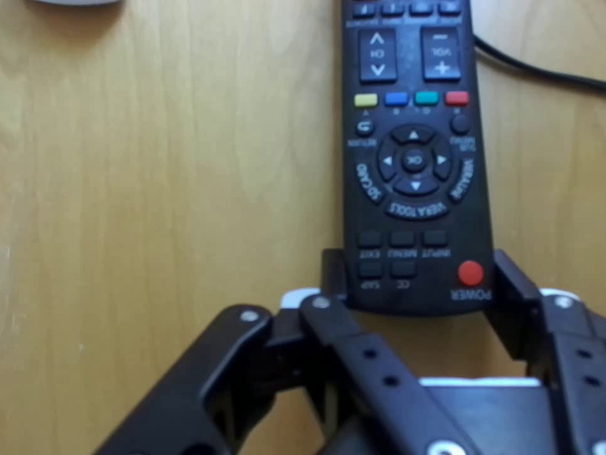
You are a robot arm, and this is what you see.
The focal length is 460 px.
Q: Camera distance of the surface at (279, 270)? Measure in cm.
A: It's roughly 17.7 centimetres from the lens.
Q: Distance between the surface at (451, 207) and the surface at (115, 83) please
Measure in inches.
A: About 6.0 inches.
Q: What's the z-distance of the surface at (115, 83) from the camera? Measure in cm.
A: That's 20.4 centimetres.
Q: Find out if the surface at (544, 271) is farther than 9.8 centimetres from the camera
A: yes
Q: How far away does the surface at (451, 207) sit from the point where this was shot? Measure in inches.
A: Somewhere near 5.8 inches.
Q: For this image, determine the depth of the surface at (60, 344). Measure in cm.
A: 17.8 centimetres, roughly.
